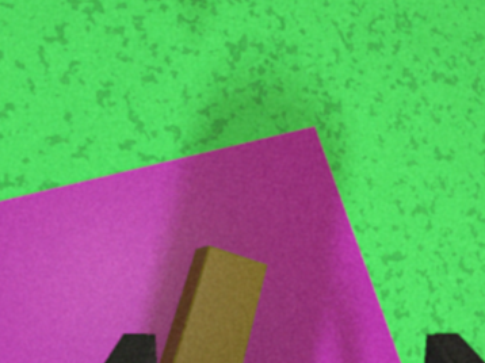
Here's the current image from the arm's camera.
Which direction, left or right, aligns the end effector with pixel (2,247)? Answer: Left
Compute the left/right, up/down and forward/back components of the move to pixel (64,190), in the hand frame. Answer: Left 9 cm / up 2 cm / forward 8 cm
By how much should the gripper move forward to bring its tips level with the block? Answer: About 5 cm
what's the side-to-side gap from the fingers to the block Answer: Left 3 cm
